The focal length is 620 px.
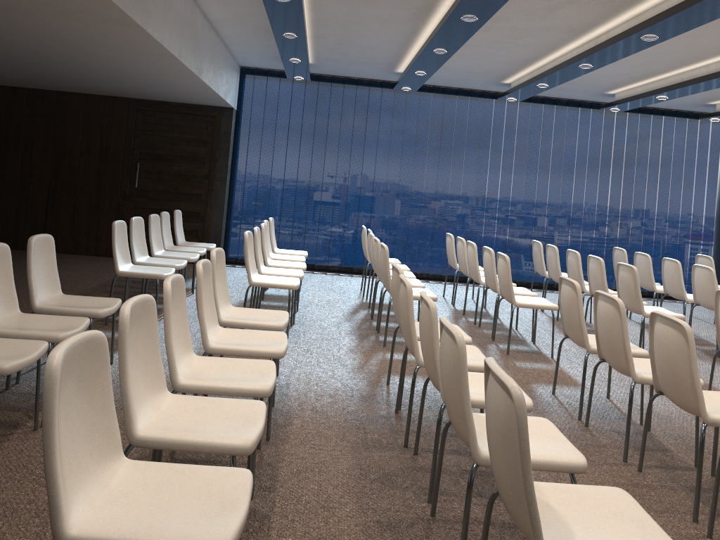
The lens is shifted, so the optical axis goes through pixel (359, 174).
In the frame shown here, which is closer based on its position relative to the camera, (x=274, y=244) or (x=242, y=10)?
(x=242, y=10)

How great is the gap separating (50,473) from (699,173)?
10.8 m

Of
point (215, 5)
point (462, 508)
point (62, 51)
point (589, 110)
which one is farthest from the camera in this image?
point (589, 110)

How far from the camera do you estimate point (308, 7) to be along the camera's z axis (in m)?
6.19

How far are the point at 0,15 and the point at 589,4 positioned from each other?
4781 mm

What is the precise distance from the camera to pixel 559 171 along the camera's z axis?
10117mm

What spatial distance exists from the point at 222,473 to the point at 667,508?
2259 mm

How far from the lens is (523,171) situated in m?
10.1

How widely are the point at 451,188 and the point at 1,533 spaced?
8257 mm

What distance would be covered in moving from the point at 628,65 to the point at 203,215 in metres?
6.35

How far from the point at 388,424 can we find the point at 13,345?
2090mm

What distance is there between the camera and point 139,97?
30.5 ft

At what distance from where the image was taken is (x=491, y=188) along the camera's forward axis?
1002 cm

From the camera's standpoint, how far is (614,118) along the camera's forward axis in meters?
10.3

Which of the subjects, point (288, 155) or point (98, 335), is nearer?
point (98, 335)

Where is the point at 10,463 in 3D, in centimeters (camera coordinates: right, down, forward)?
(-159, 132, 281)

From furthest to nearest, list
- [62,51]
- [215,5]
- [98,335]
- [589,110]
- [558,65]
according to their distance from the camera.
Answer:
[589,110] → [558,65] → [215,5] → [62,51] → [98,335]

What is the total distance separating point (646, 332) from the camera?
722cm

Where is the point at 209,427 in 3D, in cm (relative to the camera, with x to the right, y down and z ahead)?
(-56, 94, 230)

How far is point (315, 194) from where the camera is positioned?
32.3 feet

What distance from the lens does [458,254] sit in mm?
7646

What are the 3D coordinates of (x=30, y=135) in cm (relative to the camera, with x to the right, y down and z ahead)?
(-500, -60, 935)

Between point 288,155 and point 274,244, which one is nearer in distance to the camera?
point 274,244
